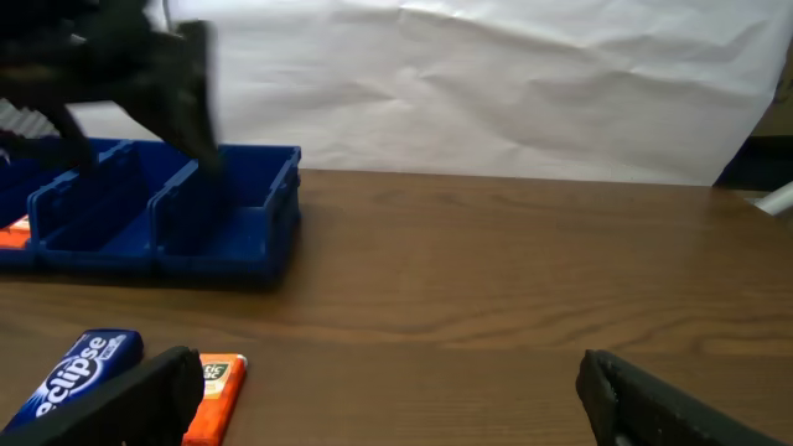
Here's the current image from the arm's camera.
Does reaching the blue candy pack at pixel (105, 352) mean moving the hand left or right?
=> left
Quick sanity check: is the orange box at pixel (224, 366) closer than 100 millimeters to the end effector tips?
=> nope
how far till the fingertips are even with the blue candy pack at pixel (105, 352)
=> approximately 90 millimeters
